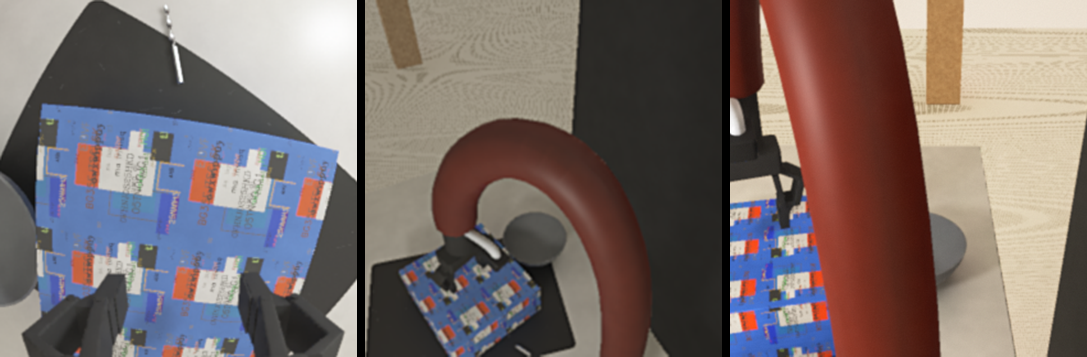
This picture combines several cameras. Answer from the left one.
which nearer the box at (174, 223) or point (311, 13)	The box at (174, 223)
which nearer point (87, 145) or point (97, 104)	Point (87, 145)
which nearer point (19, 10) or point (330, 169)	Point (330, 169)
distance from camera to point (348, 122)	27.0 cm
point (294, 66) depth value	26.0 cm
